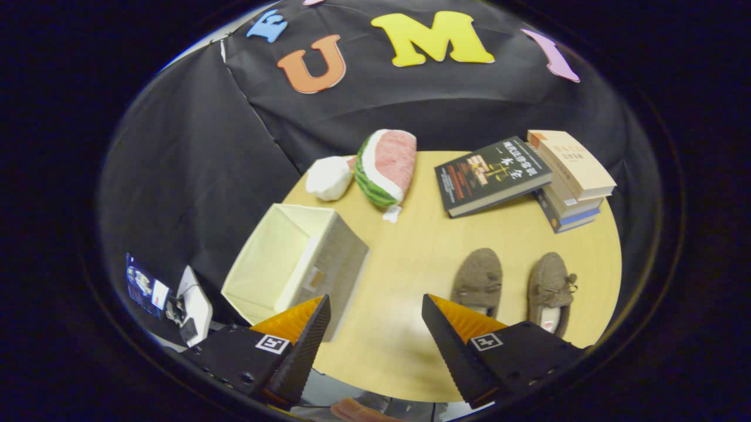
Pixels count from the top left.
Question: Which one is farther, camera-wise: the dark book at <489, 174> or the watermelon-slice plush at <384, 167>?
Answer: the watermelon-slice plush

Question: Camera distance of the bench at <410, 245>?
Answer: 40.4 centimeters

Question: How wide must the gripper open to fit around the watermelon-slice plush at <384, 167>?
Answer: 14.8 centimeters

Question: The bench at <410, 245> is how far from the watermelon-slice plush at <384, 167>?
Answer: 21.5 centimeters

